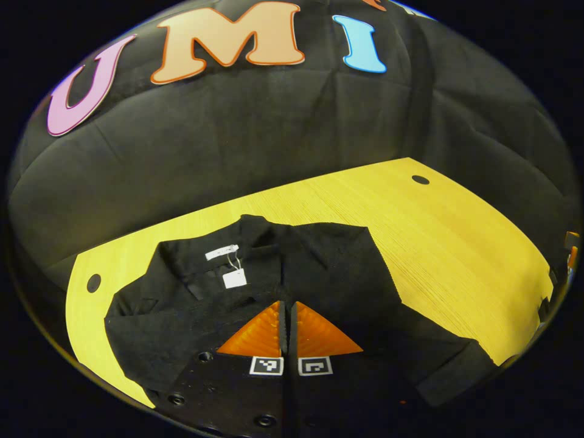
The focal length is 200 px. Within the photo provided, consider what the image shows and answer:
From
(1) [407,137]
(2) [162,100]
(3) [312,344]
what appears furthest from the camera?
(1) [407,137]

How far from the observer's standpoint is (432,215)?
0.327 metres

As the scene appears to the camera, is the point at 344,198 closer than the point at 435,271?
No

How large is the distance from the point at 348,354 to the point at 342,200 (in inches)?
13.85

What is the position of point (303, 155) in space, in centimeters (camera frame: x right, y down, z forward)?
(3.0, -18.4, 46.5)

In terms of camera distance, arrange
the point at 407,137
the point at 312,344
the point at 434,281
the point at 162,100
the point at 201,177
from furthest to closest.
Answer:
the point at 407,137, the point at 201,177, the point at 162,100, the point at 434,281, the point at 312,344

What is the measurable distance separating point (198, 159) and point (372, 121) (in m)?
0.459

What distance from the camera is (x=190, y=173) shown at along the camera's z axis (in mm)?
367

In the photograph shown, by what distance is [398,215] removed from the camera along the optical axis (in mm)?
335

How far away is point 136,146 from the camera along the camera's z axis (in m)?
0.270

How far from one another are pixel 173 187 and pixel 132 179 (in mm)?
106

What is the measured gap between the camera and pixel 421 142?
54.8 cm

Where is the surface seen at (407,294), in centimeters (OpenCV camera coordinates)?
(15.7, 11.4, 20.7)

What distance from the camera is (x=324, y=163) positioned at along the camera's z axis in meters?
0.488

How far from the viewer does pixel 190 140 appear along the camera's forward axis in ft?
1.068

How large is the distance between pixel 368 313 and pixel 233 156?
16.08 inches

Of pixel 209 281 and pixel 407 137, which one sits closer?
pixel 209 281

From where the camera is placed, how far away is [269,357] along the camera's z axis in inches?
2.60

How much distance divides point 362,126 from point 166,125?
464mm

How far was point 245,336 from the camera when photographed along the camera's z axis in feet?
0.277

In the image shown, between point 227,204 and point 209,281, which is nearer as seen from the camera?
point 209,281

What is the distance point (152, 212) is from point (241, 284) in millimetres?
318

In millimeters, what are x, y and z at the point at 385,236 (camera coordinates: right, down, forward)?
(158, 33, 296)
